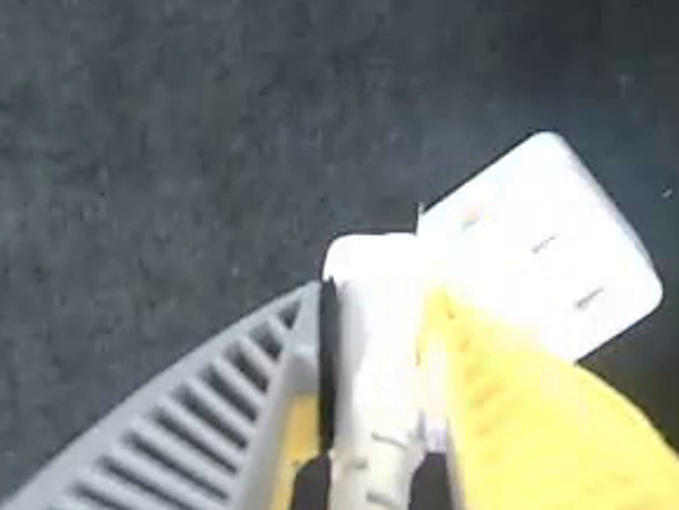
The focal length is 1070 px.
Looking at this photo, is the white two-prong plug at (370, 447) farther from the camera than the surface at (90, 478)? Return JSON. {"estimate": true}
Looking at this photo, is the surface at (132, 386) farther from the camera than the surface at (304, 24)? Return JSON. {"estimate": true}
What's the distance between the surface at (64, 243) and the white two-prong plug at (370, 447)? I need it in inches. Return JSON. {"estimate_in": 3.0}
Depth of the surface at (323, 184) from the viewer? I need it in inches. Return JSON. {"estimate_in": 7.0}
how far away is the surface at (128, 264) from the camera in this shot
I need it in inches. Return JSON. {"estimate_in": 7.3}
